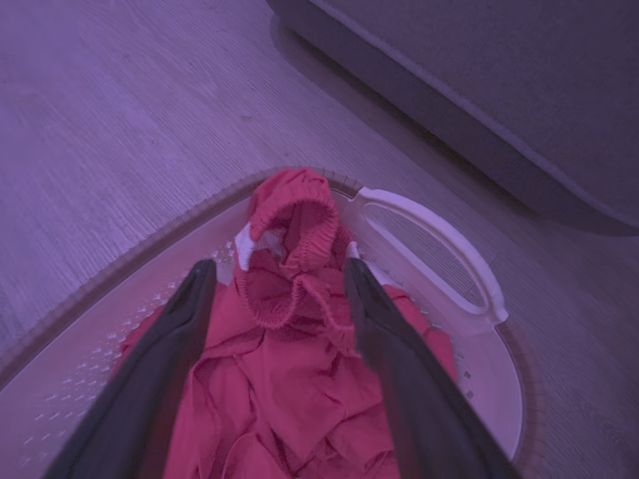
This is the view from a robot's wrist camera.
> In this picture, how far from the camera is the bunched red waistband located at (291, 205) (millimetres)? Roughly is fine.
190
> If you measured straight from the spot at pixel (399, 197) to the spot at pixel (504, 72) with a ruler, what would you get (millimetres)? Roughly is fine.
163
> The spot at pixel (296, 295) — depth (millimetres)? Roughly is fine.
196
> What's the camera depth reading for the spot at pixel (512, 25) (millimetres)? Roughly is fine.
244
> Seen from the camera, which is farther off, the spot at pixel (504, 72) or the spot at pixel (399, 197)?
spot at pixel (504, 72)
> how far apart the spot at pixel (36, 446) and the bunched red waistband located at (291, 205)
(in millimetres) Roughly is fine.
215
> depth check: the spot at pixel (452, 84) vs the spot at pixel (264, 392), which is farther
spot at pixel (452, 84)
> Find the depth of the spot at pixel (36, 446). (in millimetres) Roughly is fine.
179
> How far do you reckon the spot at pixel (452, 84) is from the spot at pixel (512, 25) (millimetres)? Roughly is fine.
68
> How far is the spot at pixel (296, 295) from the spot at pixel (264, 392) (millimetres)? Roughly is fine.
64
